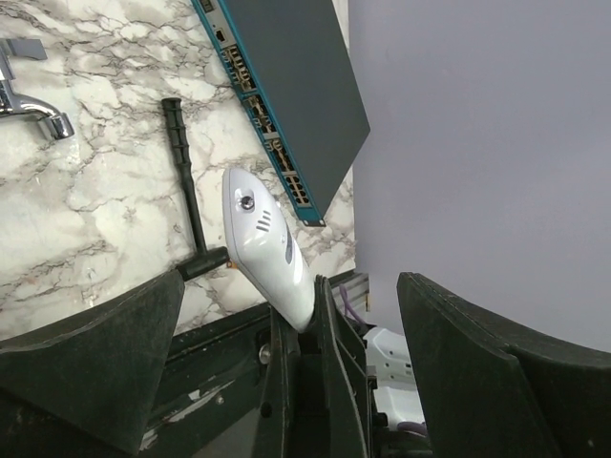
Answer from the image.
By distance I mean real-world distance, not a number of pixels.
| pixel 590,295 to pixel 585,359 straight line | 75 cm |
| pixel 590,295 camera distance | 65 cm |
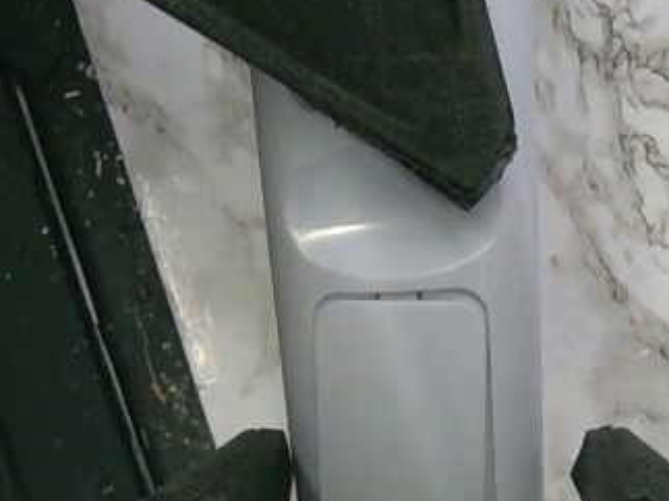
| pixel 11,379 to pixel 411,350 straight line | 25 cm |
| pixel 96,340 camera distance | 33 cm |
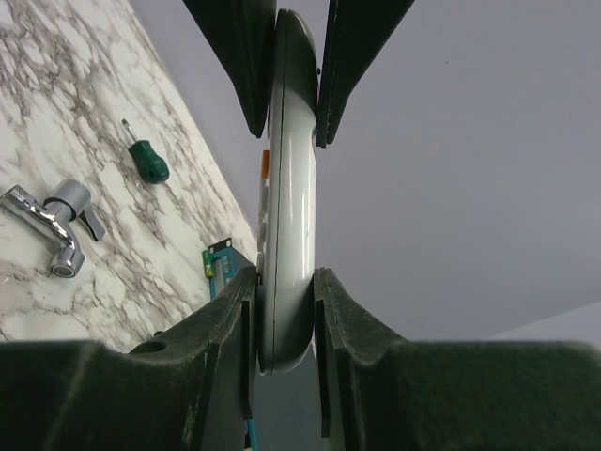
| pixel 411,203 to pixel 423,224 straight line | 5 cm |
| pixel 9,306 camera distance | 27 cm |
